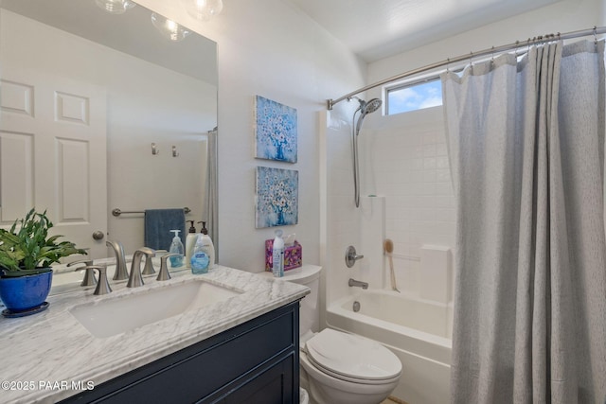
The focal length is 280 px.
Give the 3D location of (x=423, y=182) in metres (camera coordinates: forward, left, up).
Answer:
(2.42, -1.04, 0.17)

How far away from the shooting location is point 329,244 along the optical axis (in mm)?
2160

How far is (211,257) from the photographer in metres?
1.34

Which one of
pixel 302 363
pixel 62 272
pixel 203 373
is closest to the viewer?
pixel 203 373

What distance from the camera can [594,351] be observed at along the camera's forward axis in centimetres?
120

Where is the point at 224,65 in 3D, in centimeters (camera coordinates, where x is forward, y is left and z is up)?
(152, 42, 74)

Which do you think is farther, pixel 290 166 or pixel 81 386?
pixel 290 166

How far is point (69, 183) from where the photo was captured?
3.36ft

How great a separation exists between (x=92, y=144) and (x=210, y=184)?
0.53 metres

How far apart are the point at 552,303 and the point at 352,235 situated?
1.41m

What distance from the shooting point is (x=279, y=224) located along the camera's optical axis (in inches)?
72.2

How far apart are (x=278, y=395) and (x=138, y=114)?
49.8 inches

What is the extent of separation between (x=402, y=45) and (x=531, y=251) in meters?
1.96

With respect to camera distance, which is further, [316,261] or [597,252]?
[316,261]

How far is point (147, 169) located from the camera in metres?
1.25

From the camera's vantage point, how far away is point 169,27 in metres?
1.32

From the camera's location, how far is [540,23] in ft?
6.45

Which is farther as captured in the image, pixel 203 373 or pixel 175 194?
pixel 175 194

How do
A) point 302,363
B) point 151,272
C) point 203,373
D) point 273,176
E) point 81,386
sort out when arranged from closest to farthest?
point 81,386, point 203,373, point 151,272, point 302,363, point 273,176

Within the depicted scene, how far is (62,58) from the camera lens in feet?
3.32

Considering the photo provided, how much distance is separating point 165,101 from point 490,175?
64.7 inches

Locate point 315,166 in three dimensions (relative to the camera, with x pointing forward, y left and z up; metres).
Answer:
(2.14, -0.10, 0.27)

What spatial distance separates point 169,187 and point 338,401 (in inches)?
51.8
